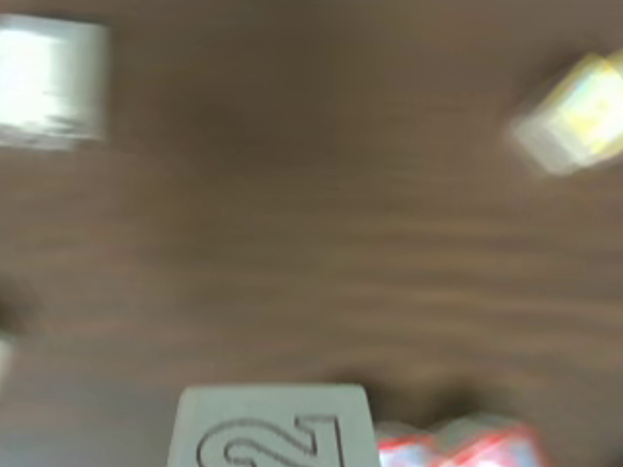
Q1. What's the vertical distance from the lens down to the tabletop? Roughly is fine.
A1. approx. 24 centimeters

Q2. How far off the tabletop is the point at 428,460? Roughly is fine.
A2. approx. 3 centimeters

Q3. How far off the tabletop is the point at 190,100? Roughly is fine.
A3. approx. 0 centimeters

